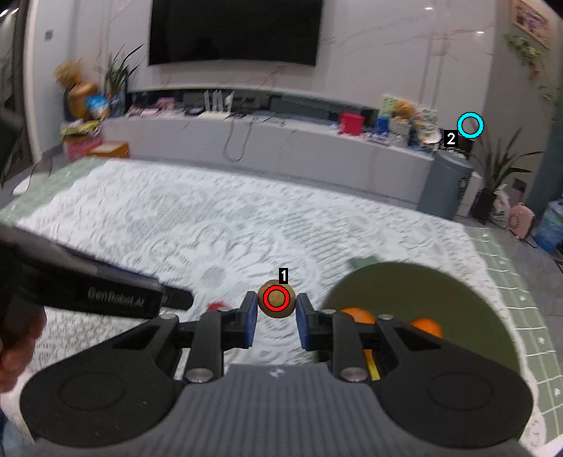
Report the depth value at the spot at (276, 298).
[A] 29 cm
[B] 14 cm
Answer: [B]
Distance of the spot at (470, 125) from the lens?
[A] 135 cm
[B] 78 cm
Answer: [A]
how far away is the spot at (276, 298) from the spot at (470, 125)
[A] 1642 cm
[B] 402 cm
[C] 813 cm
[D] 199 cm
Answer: [D]
